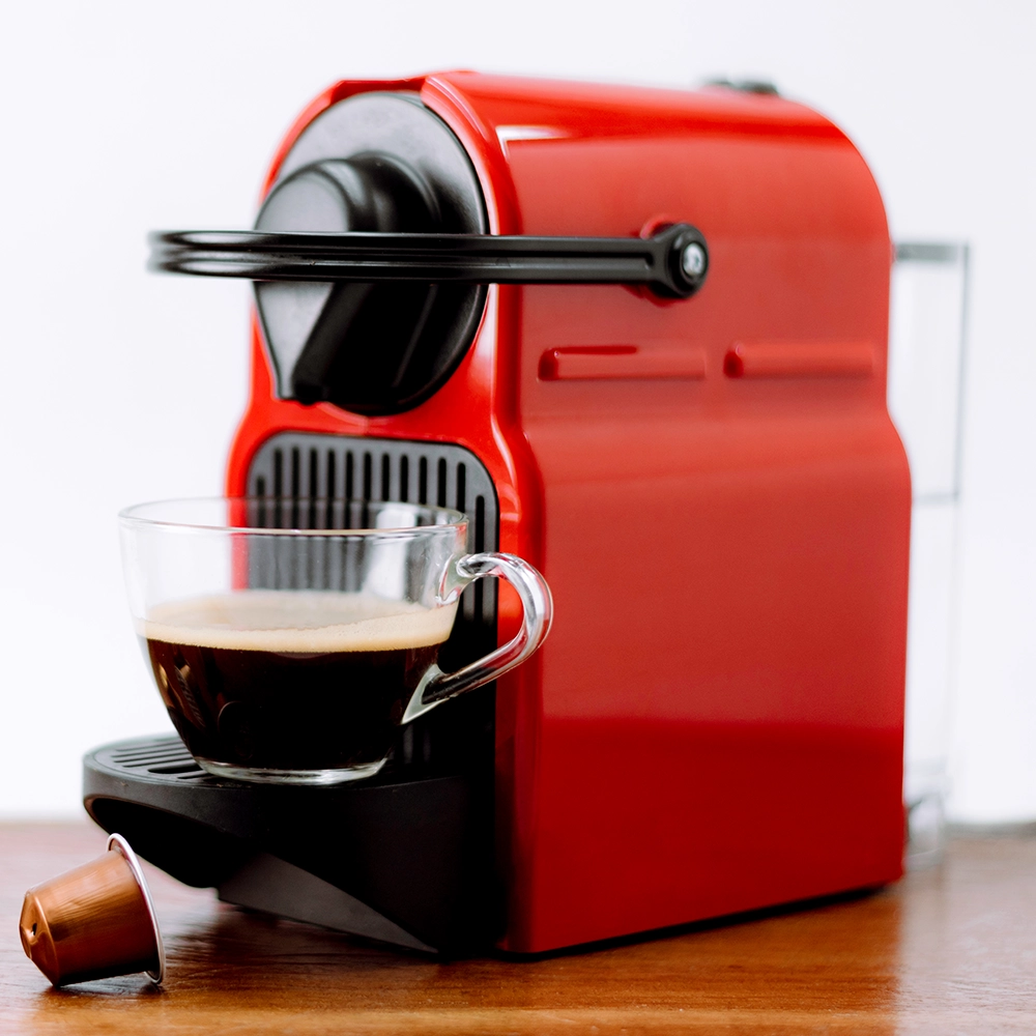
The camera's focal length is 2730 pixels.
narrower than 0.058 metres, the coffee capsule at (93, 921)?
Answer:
yes
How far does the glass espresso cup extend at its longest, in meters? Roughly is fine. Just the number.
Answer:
0.10
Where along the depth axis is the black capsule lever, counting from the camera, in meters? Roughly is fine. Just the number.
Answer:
0.67
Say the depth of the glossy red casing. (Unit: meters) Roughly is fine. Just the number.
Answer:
0.71
